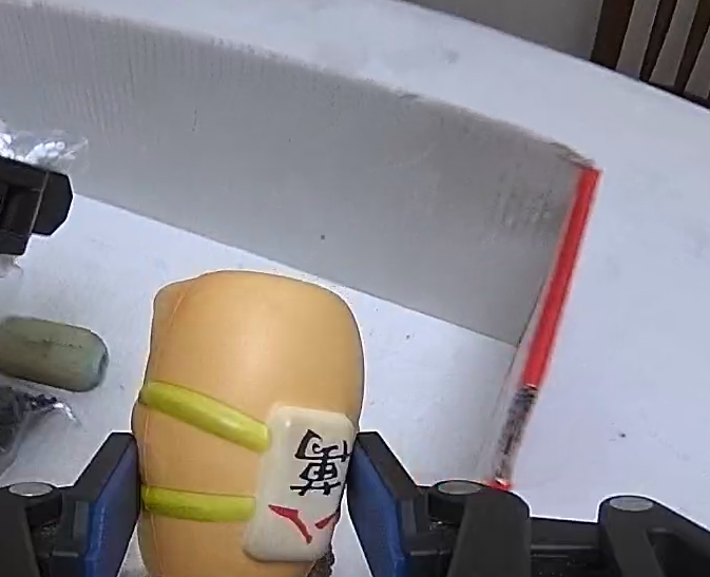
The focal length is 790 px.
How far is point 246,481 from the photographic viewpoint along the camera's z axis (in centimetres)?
12.6

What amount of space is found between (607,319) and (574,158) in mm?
121

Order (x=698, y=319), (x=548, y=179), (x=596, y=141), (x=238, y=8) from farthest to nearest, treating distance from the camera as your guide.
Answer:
(x=238, y=8)
(x=596, y=141)
(x=698, y=319)
(x=548, y=179)

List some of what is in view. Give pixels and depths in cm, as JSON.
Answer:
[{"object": "pale green oval stone", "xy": [46, 349], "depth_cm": 29.6}, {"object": "tan hot-dog-shaped toy", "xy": [252, 416], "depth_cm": 12.9}]

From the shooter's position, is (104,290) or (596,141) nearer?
(104,290)

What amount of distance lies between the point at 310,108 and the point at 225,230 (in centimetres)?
8.8

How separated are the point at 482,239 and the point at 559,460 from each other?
0.095 meters

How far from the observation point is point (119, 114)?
0.323m

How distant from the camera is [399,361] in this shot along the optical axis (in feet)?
1.076

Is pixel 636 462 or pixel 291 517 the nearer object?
pixel 291 517

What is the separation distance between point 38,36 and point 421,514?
28.1 cm

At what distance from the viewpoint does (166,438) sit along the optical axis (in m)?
0.130

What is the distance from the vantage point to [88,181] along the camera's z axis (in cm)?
36.3

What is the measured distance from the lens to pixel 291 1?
1.614 feet

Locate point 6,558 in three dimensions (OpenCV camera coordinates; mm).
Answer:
(-36, 29, 74)

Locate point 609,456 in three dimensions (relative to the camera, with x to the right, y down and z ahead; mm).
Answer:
(106, 69, 311)

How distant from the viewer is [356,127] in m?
0.284

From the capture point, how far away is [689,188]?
0.412 metres
